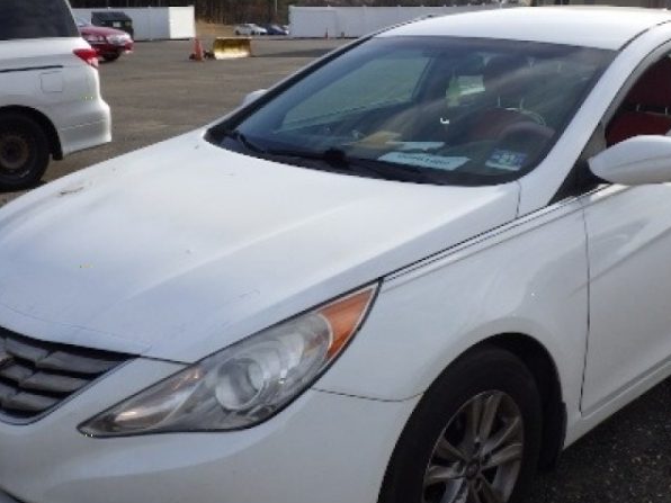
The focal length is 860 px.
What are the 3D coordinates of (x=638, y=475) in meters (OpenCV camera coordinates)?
(1.11, 0.82, 3.05)

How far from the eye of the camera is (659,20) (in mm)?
3400

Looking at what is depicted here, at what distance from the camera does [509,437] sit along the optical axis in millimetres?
2519

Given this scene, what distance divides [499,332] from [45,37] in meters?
6.83

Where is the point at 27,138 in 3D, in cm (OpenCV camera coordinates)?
(-274, -100, 793)

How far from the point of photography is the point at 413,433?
7.11ft

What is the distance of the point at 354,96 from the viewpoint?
3631 millimetres

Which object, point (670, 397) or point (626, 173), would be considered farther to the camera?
point (670, 397)

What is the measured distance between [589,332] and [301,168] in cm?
113

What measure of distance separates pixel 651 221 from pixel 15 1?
263 inches

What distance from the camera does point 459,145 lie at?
2952 mm

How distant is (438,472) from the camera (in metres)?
2.32

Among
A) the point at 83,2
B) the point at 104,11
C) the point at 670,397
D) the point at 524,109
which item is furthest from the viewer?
the point at 83,2

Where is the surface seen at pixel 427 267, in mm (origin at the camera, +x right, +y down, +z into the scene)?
(246, 42, 2285)

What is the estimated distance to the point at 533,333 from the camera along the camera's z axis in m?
2.45

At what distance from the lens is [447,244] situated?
235 centimetres

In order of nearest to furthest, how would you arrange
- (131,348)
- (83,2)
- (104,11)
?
1. (131,348)
2. (104,11)
3. (83,2)

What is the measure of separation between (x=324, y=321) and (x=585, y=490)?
1422 millimetres

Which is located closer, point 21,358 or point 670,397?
point 21,358

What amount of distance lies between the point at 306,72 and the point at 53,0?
5142 millimetres

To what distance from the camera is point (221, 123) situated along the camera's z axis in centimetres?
375

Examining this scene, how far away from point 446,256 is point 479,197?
31cm

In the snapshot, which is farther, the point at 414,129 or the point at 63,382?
the point at 414,129
